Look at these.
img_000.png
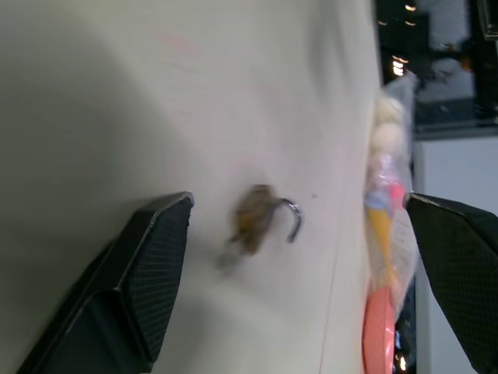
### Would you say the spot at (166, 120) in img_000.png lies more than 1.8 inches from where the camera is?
yes

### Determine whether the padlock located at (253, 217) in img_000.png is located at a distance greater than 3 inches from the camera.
yes

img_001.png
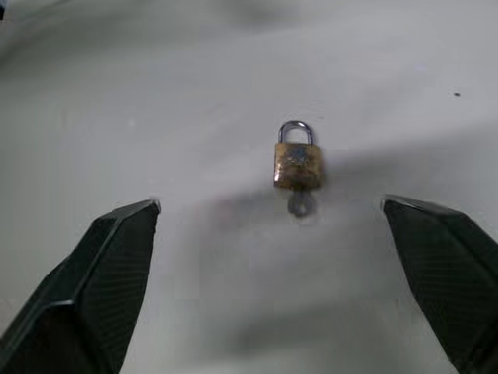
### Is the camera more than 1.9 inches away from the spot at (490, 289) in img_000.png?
yes

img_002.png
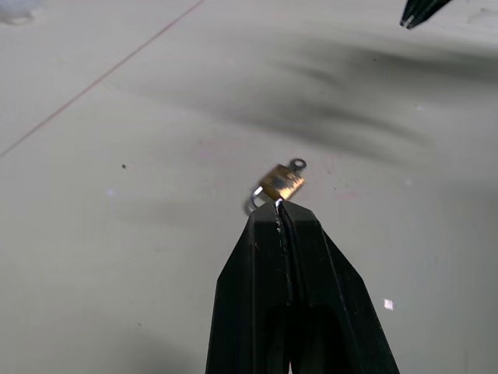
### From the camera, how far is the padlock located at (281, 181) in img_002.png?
8.2 inches

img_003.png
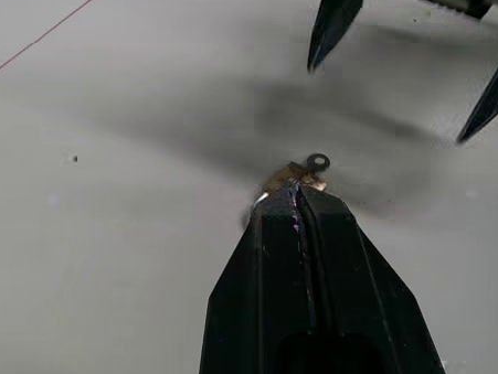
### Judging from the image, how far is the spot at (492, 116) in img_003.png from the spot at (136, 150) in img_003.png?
6.7 inches

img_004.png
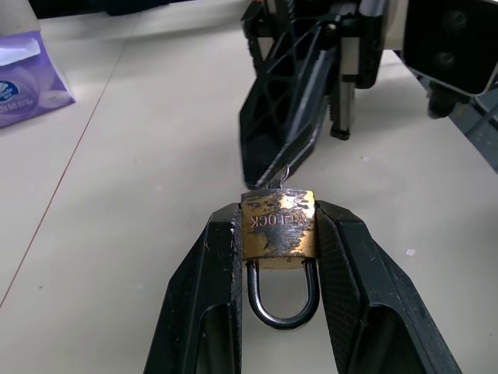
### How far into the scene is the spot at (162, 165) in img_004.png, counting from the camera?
11.4 inches

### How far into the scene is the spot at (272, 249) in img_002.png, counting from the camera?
2.7 inches

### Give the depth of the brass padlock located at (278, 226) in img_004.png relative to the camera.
3.6 inches

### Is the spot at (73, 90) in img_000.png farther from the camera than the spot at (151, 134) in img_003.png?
no

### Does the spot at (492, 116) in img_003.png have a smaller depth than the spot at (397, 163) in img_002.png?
yes

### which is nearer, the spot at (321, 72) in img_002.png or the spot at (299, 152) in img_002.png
the spot at (299, 152) in img_002.png

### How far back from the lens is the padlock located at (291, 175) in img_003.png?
8.8 inches

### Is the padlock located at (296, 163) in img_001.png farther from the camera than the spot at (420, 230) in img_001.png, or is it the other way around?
the padlock located at (296, 163) in img_001.png

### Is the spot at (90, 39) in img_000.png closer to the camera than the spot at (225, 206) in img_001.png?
yes

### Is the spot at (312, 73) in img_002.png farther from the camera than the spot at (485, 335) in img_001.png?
yes

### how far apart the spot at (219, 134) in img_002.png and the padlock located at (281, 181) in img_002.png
2.8 inches

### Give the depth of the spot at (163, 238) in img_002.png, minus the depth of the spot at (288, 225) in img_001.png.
1.5 inches

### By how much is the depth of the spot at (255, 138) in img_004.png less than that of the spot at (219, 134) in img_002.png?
5.6 inches

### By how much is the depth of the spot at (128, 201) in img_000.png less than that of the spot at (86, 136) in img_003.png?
6.1 inches

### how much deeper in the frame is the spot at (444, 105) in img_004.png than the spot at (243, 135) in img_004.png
1.8 inches

